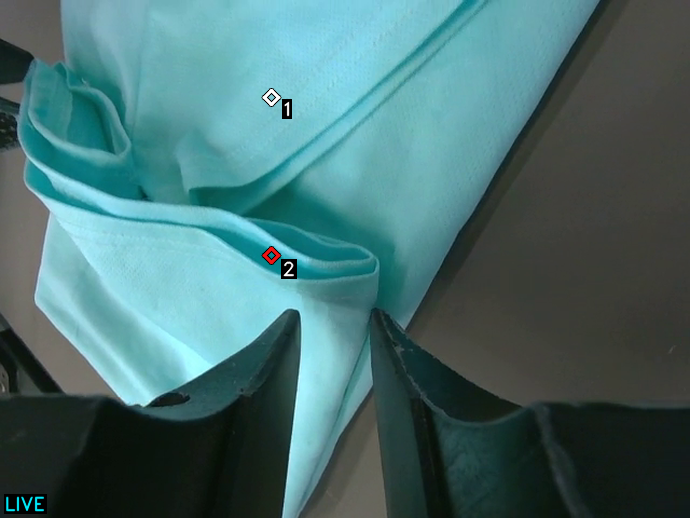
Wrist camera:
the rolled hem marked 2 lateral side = Left.
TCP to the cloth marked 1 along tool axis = 7 cm.
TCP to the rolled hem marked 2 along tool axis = 2 cm.
